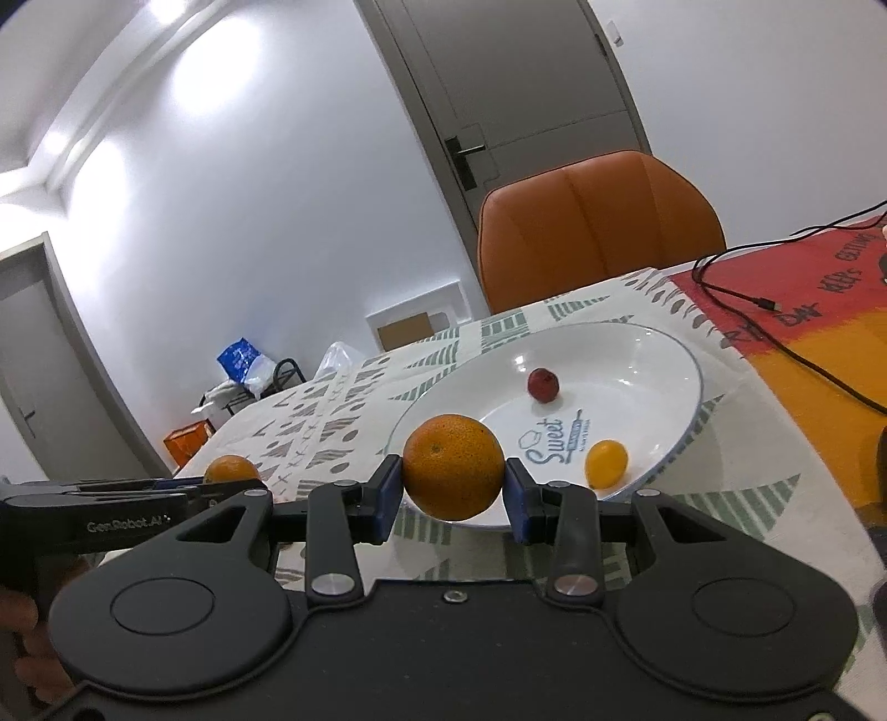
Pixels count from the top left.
Range to the small orange at (454, 459)?
About 12.3 cm.
In terms of distance to the camera, which is greater: the small yellow fruit at (608, 456) or the white plate at (630, 384)?
The white plate.
For a two-finger grasp, how wide is the small orange at (454, 459)?
About 3.2 cm.
